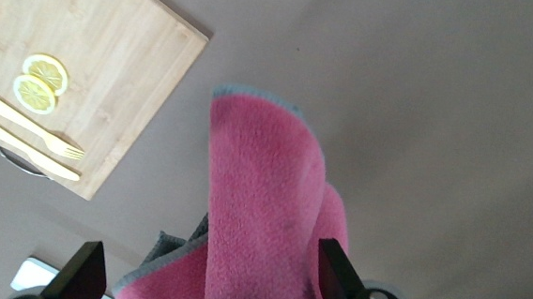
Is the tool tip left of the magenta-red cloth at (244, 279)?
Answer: yes
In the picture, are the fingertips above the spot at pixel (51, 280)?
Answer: yes
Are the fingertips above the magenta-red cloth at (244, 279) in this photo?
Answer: yes
